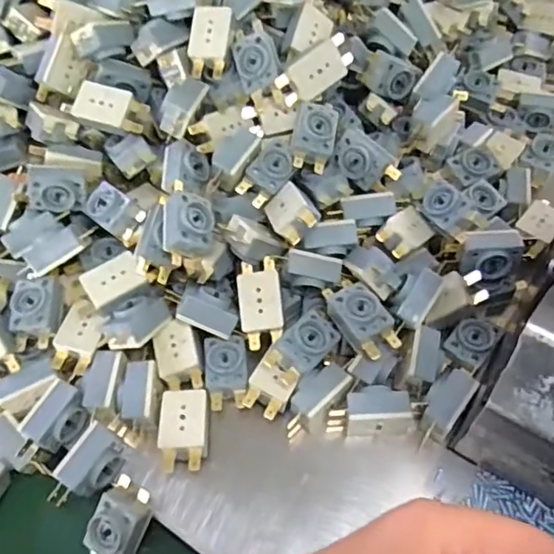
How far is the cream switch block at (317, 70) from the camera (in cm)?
38.0
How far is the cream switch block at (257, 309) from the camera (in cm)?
35.9
